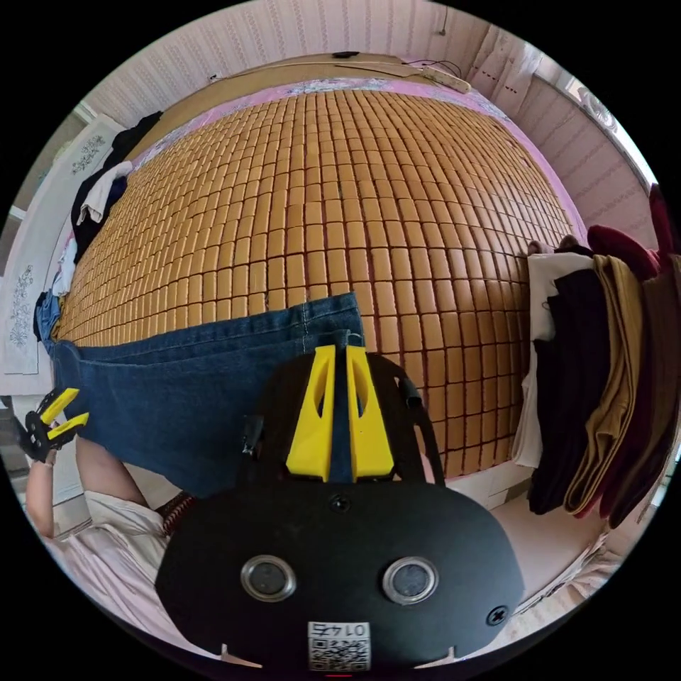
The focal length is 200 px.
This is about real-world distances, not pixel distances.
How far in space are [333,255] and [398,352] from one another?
13.7 centimetres

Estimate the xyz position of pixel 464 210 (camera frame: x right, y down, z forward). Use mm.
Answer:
(180, -204, 220)

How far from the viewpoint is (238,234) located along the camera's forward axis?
23.3 centimetres

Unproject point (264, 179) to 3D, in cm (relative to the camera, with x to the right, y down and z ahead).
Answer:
(-12.8, -27.3, 23.9)

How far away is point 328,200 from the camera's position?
0.230 metres

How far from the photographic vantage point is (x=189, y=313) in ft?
0.754

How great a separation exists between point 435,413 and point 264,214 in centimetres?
34.7

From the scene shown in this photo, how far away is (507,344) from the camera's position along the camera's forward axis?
20.9 centimetres

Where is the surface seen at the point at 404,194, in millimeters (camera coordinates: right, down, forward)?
(88, -219, 225)

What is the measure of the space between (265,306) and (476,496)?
1263mm

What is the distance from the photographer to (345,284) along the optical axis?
0.222 m

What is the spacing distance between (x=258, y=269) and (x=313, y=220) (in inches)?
3.77

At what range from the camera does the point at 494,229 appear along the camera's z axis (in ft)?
0.715

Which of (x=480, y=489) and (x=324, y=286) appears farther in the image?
(x=480, y=489)

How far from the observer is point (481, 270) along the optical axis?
21.4 cm

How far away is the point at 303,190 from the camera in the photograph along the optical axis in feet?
0.763

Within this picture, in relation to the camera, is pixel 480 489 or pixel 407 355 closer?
pixel 407 355

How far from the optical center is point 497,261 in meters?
0.214

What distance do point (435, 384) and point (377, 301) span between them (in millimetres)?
117

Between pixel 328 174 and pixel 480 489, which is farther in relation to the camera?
pixel 480 489

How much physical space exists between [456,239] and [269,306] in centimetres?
25.9
